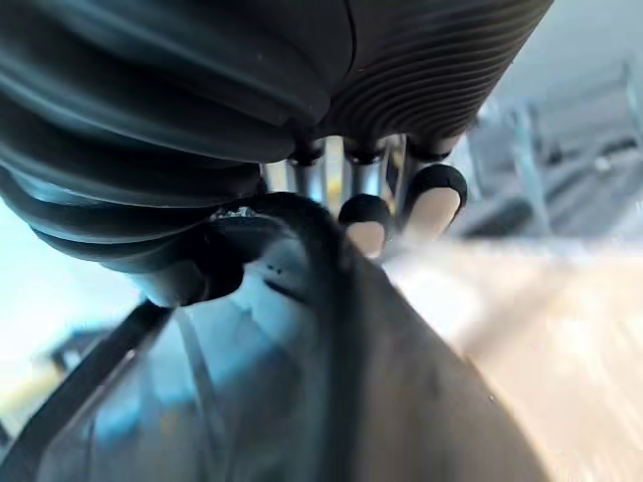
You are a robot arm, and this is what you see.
the spot at pixel column 318, row 379 depth estimate: 0.062 m
the black plastic housing located at column 300, row 401 depth estimate: 0.066 m
the spot at pixel column 395, row 124 depth estimate: 0.084 m
the spot at pixel column 361, row 280 depth estimate: 0.073 m
the spot at pixel column 284, row 75 depth estimate: 0.053 m
the spot at pixel column 312, row 146 depth estimate: 0.104 m
camera-to-spot at pixel column 467, row 57 distance: 0.064 m
